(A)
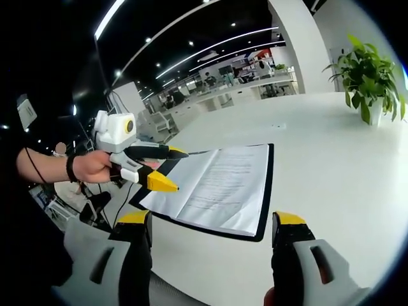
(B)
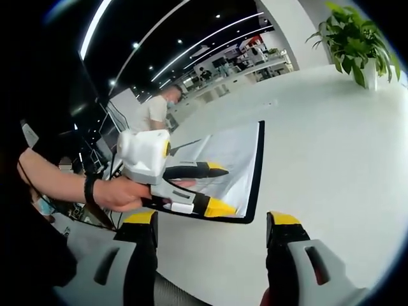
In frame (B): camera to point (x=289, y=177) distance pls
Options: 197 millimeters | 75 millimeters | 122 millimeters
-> 197 millimeters
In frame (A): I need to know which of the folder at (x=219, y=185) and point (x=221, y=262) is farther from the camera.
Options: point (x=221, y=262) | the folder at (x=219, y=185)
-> the folder at (x=219, y=185)
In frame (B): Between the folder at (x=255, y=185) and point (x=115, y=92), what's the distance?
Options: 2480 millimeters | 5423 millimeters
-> 5423 millimeters
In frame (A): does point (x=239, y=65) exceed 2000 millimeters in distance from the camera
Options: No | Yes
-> Yes
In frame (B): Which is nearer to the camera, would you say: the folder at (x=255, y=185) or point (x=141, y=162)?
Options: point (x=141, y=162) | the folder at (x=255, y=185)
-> point (x=141, y=162)
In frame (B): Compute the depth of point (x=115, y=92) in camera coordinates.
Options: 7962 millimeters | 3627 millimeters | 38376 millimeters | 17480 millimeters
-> 3627 millimeters
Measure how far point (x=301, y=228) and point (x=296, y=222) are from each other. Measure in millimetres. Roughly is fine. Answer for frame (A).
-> 13 millimeters.
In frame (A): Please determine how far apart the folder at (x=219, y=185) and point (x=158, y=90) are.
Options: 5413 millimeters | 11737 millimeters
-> 5413 millimeters
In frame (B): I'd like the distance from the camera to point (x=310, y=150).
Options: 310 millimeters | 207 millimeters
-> 207 millimeters
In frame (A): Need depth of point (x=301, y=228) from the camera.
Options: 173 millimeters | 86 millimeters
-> 86 millimeters
